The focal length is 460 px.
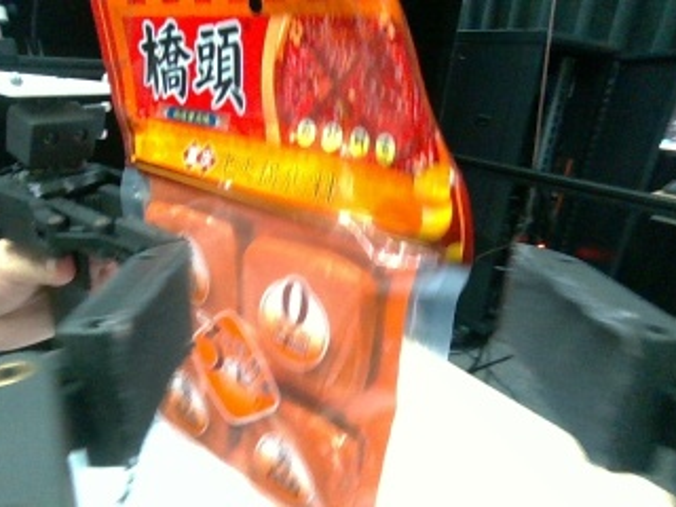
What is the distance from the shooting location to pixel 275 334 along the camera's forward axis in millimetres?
203

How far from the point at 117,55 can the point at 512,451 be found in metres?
0.533

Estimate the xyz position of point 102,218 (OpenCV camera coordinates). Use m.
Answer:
(-0.118, -0.017, 0.221)

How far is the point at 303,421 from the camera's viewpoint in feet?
0.693

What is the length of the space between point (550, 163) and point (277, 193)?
1.950 metres

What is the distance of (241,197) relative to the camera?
19.5 cm

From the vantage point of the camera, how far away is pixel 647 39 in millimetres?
1850

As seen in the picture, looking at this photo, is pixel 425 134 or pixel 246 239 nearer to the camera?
pixel 425 134

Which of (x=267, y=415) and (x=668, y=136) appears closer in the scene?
(x=267, y=415)

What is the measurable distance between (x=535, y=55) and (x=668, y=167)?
20.50 inches

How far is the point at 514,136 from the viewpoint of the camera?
1.576 meters

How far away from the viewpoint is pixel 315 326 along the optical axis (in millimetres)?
192

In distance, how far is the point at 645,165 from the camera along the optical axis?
1464mm

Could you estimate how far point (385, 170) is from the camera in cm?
17.1

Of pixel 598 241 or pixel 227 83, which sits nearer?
pixel 227 83

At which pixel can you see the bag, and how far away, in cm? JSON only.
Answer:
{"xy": [298, 212], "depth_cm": 18.6}

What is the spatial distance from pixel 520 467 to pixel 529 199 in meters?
1.609

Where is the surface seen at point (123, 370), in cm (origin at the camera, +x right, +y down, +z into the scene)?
(-3.4, 1.9, 7.0)
